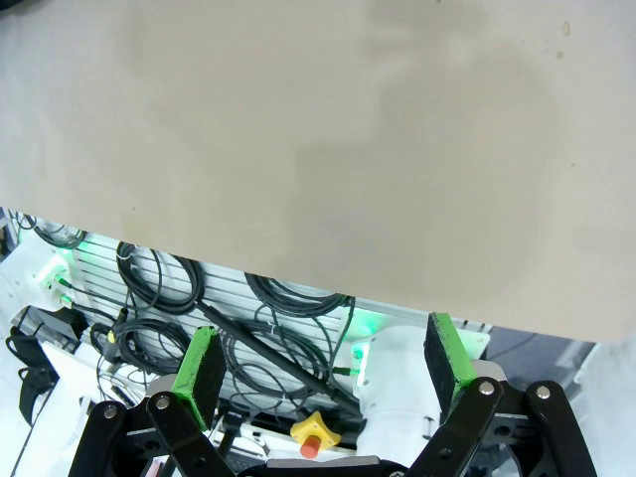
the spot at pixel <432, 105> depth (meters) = 0.244
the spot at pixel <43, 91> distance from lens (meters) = 0.303
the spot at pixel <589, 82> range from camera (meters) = 0.198
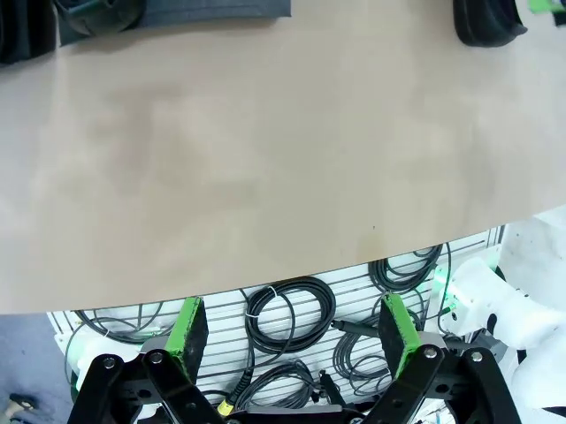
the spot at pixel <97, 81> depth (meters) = 0.275
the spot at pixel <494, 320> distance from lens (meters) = 0.540
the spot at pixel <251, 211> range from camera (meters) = 0.365
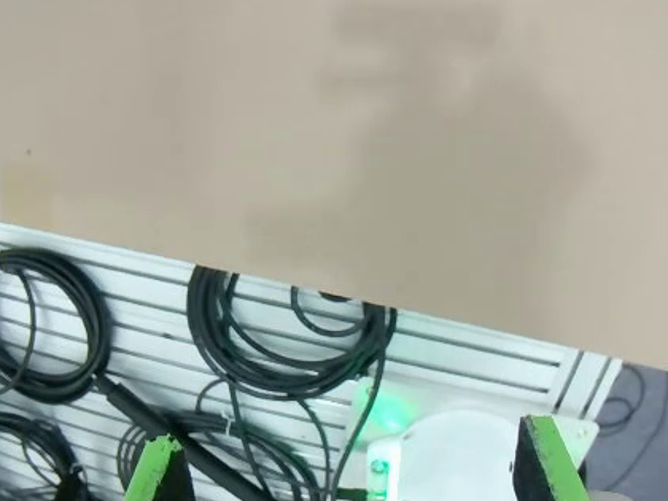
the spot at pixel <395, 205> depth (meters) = 0.313
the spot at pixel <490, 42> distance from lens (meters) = 0.276
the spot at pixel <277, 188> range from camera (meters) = 0.317
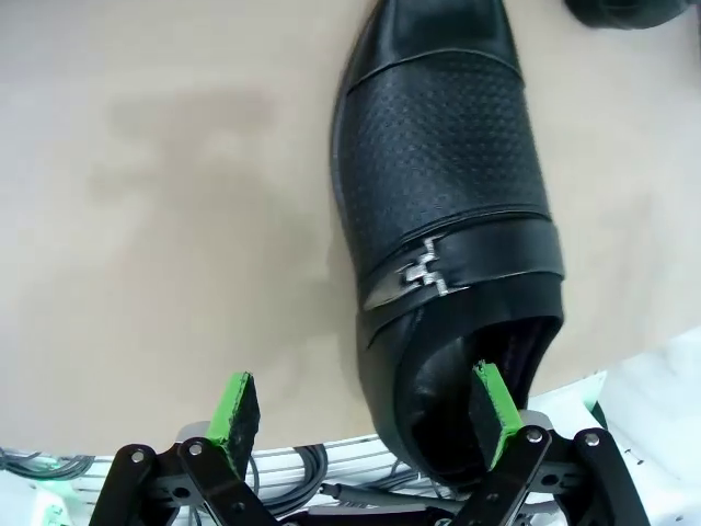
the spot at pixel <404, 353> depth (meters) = 0.148
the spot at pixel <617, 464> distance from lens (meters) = 0.075
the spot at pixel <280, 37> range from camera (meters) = 0.164
